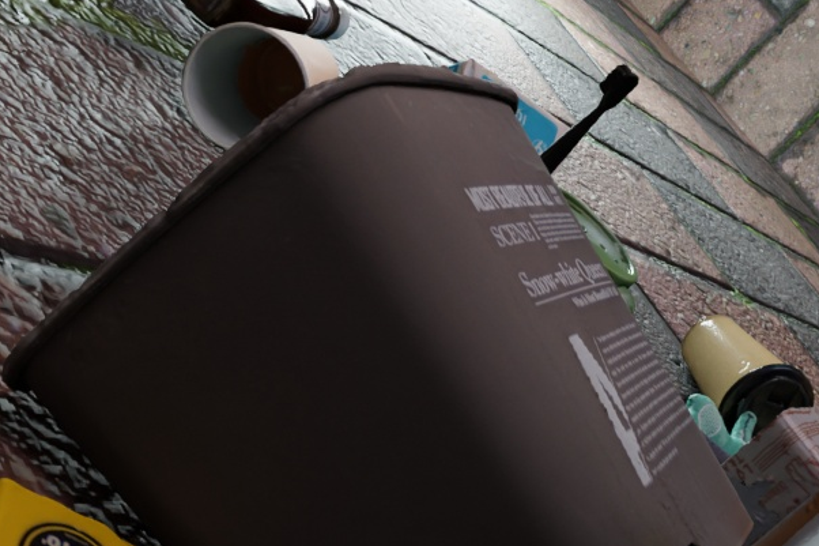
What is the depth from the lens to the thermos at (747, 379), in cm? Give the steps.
Edges: (697, 322), (810, 406)
True size across the line of sight ≈ 12.8 cm
Size in pixels = sqrt((810 - 697)^2 + (406 - 322)^2) = 141 px
Focal length ≈ 1250 px
Depth = focal length * true size / size in pixels = 1250 * 12.8 / 141 = 113.5 cm
